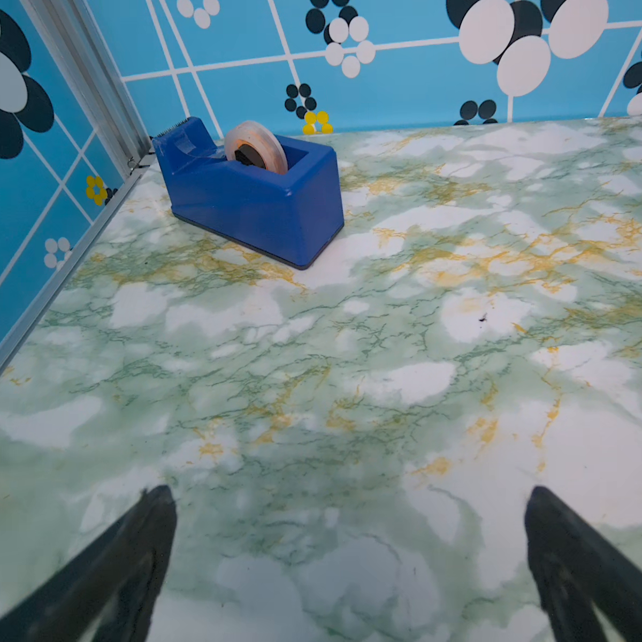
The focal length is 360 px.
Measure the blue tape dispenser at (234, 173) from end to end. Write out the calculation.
Real size ≈ 18.0 cm
Edge pixels: (152, 139), (343, 220)
Size in the image = √((343 − 152)² + (220 − 139)²) = 207 px
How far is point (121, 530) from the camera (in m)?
0.070
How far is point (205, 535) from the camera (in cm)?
18.4
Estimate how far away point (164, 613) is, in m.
0.167
